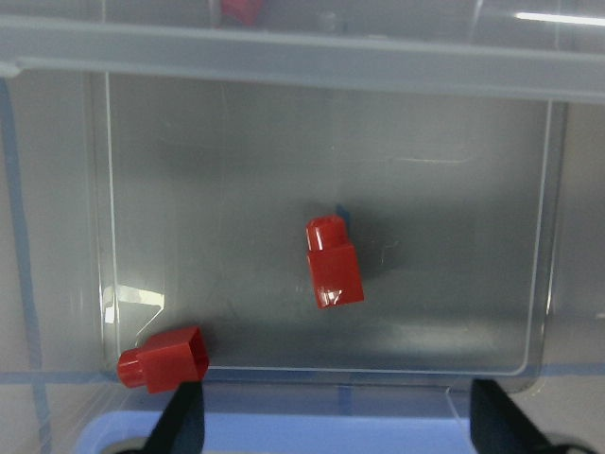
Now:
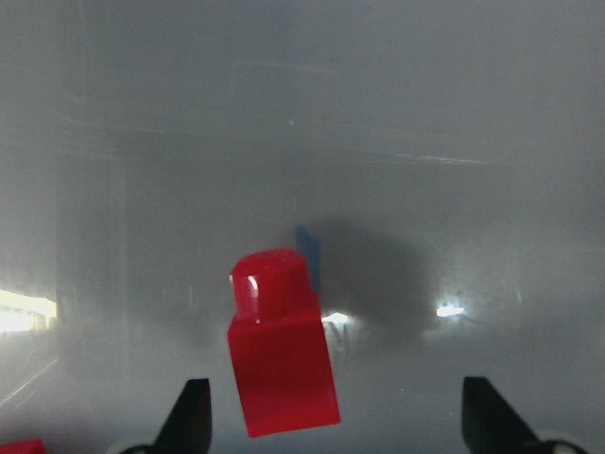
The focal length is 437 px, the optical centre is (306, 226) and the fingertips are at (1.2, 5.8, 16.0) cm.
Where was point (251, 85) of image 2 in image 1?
[311, 129]
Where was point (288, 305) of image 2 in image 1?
[336, 241]
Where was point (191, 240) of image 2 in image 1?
[279, 213]
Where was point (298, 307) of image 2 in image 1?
[341, 242]
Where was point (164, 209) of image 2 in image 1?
[263, 196]
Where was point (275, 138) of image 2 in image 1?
[324, 156]
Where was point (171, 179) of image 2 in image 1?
[266, 180]
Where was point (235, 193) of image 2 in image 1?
[302, 187]
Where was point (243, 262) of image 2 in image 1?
[312, 221]
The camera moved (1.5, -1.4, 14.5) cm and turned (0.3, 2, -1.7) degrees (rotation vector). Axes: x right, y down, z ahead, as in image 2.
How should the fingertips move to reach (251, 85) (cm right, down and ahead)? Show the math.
Same point in image 1: (311, 129)
Lens distortion: small
With the camera's turn undone = (311, 129) rotated by (-0.3, -2, 1.7) degrees = (299, 131)
Shift in x = 299 - 251 = 48 px
Pixels from centre = 299 - 306 = -7 px
Depth = (focal length * move right - pixels from centre * move ahead) / shift = (437 * 1.5 - (-7) * 14.5) / 48 = (655.5 - (-101.5)) / 48 = 757 / 48 = 15.8 cm
Right of the camera = (x - centre x) * depth / focal length = (251 - 306) * 15.8 / 437 = -2.0 cm
Down from the camera = (y - centre y) * depth / focal length = (85 - 226) * 15.8 / 437 = -5.1 cm
Offset = (right, down, depth) - fingertips = (-2.0, -5.1, 15.8) - (1.2, 5.8, 16.0) = (-3.2, -10.9, -0.2) cm
Would closing now pinch that exact spot? no
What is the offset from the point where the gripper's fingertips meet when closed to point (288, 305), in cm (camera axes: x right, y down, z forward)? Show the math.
Same point in image 1: (336, 241)
Lens distortion: small
With the camera's turn undone = (336, 241) rotated by (-0.3, -2, 1.7) degrees = (320, 244)
Shift in y = 244 - 305 = -61 px
Pixels from centre = 244 - 226 = 18 px
Depth = (focal length * move down - pixels from centre * move ahead) / shift = (437 * (-1.4) - 18 * 14.5) / (-61) = (-611.8 - 261) / (-61) = -872.8 / (-61) = 14.3 cm
Right of the camera = (x - centre x) * depth / focal length = (288 - 306) * 14.3 / 437 = -0.6 cm
Down from the camera = (y - centre y) * depth / focal length = (305 - 226) * 14.3 / 437 = 2.6 cm
Offset = (right, down, depth) - fingertips = (-0.6, 2.6, 14.3) - (1.2, 5.8, 16.0) = (-1.8, -3.2, -1.7) cm
Would closing now pinch that exact spot? no
